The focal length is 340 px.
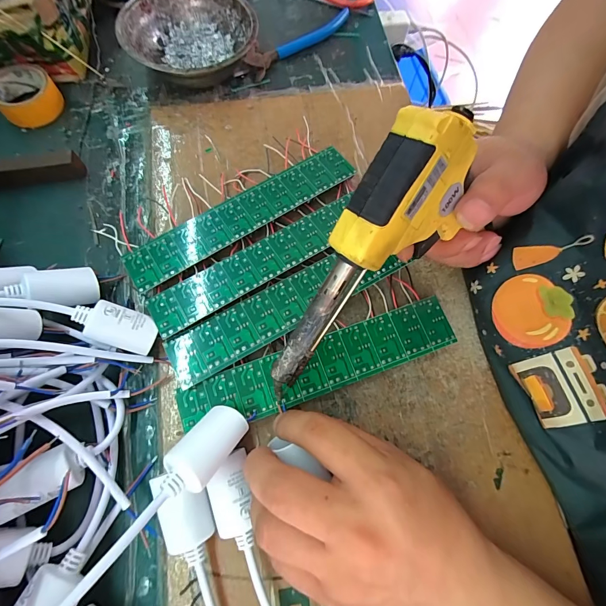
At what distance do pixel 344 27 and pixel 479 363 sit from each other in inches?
15.20

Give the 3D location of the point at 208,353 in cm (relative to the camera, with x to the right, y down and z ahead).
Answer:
(-6.6, 3.5, 23.6)

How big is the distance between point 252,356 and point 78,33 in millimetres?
352

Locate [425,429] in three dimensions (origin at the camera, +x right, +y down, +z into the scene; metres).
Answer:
(0.088, 0.091, 0.244)

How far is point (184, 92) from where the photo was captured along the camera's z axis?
12.94 inches

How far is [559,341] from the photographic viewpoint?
214 mm

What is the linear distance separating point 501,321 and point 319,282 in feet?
0.438

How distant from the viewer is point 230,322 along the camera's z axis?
9.66 inches

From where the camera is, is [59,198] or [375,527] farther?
[59,198]

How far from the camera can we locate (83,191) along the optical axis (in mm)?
297

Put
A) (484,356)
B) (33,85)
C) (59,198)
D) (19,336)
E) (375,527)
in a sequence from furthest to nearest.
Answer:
(33,85) → (59,198) → (484,356) → (19,336) → (375,527)

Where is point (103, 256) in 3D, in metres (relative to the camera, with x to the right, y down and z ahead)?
(-0.166, -0.039, 0.278)

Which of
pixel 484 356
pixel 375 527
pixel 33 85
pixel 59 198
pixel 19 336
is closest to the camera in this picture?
pixel 375 527

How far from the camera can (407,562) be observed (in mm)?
156

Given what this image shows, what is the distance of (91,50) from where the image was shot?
329 mm

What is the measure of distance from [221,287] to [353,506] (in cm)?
16.4

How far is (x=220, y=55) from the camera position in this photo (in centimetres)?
34.4

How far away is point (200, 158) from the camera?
30.8 cm

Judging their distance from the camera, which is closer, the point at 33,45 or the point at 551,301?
the point at 551,301

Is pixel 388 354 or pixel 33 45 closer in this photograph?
pixel 388 354

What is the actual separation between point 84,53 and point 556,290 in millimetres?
460

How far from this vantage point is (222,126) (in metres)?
0.322

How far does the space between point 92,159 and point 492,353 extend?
15.00 inches
